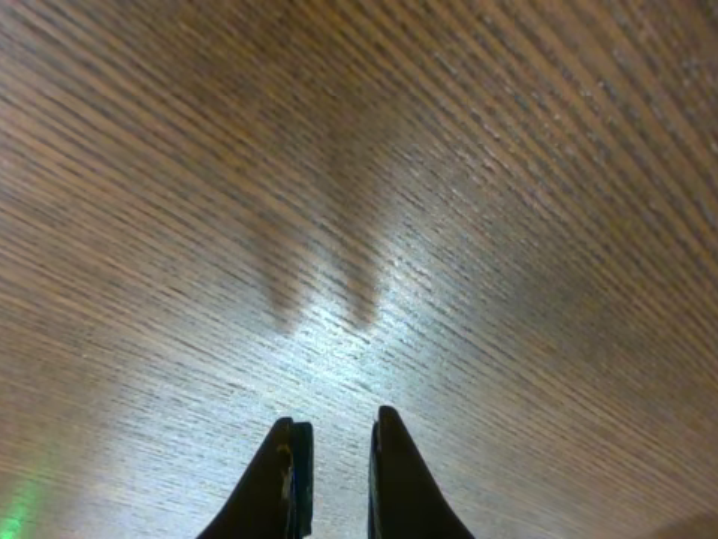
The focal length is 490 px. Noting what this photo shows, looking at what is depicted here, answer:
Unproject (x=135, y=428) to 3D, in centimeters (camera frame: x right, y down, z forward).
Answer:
(-5.6, 4.0, 11.6)

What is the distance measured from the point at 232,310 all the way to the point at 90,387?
0.042 metres

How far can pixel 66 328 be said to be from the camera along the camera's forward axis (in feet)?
0.306

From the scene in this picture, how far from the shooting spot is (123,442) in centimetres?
12.0

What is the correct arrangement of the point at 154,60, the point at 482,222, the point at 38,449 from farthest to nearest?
the point at 38,449
the point at 482,222
the point at 154,60

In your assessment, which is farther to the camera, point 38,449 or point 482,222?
point 38,449

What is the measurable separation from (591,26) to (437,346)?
6.4cm

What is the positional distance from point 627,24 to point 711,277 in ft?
0.190

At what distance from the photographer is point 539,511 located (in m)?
0.163

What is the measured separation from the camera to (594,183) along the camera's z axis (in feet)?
0.275

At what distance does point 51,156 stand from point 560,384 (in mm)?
115

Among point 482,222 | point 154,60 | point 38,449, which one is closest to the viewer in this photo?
point 154,60

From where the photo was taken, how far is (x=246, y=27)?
6.3 cm

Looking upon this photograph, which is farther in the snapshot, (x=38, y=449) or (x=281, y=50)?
(x=38, y=449)

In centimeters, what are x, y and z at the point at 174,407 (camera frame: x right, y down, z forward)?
(-4.4, 3.3, 11.2)

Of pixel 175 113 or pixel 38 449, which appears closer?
pixel 175 113

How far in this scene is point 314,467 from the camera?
13.4 cm

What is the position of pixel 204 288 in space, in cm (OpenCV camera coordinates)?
(-2.9, 0.4, 9.0)

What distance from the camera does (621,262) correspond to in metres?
0.096

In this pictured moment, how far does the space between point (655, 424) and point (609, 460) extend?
0.062ft

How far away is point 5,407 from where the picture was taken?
10.7cm

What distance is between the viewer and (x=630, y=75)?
0.073 meters

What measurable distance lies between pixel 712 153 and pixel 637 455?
0.321 feet
